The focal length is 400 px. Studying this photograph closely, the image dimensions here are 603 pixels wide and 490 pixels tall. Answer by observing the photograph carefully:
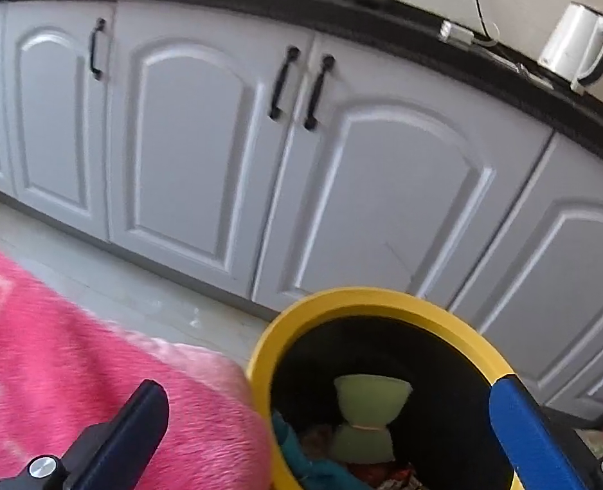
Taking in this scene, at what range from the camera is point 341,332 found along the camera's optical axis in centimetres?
38.0

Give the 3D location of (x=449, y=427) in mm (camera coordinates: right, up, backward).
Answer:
(163, -200, -382)

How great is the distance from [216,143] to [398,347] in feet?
1.59

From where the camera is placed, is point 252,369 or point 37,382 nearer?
point 37,382

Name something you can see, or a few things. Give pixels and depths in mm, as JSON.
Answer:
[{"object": "white electric kettle", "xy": [578, 41], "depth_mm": 665}]

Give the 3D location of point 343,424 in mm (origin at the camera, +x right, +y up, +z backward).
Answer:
(47, -207, -424)

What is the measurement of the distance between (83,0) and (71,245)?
2.221 feet

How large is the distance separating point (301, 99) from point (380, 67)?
0.14m

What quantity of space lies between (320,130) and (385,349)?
37.4 cm

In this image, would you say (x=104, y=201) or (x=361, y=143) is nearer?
(x=361, y=143)

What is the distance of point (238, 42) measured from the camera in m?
0.58

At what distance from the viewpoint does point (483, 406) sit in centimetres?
34.8

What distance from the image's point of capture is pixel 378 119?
0.58 metres

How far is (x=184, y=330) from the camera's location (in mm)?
906

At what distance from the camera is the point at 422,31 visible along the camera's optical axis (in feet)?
1.57

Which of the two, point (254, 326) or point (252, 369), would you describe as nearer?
point (252, 369)

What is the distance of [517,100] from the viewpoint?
487 mm

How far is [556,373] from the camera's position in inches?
29.38
